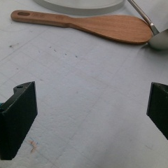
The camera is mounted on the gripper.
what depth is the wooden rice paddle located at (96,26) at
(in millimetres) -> 239 mm
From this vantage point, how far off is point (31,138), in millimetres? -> 132 mm
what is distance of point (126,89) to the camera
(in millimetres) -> 177 mm
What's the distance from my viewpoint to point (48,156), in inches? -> 4.9 in
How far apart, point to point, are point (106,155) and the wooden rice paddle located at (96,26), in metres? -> 0.186 m
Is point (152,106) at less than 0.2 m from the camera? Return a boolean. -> true
